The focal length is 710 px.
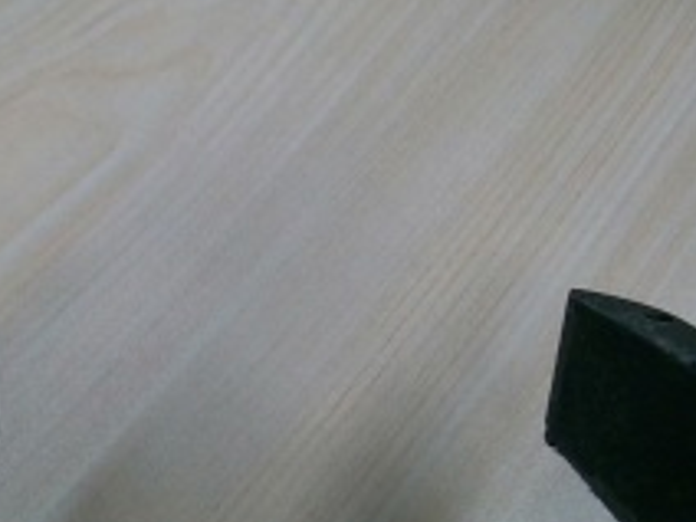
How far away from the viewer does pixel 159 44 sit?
165 mm

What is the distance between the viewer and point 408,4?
0.18 meters

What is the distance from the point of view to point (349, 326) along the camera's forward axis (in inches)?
5.44

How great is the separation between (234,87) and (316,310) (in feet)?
0.19

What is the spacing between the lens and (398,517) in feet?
0.40

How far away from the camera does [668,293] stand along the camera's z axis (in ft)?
0.50

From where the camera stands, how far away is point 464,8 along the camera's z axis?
183 millimetres

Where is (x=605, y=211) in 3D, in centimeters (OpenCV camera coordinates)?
(5.1, -1.0, 15.9)

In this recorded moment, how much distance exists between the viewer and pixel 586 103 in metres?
0.17

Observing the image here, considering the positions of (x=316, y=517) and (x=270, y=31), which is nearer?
(x=316, y=517)

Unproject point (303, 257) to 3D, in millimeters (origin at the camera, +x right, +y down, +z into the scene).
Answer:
(-9, -1, 144)

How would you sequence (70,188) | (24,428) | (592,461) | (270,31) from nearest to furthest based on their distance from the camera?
(592,461) → (24,428) → (70,188) → (270,31)

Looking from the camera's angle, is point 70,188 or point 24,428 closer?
point 24,428

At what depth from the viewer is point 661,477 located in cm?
8.4

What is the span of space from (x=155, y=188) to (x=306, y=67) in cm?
4.7

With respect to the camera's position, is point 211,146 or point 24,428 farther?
point 211,146

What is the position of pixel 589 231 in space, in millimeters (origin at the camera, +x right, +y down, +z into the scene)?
(47, -6, 156)

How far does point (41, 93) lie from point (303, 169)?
0.207 ft

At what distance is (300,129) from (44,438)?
8.4 centimetres

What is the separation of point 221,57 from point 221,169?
3.2cm

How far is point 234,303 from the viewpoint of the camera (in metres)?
0.14

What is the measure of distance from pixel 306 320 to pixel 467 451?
0.04 metres

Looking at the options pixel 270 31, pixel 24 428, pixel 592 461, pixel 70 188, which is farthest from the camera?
pixel 270 31
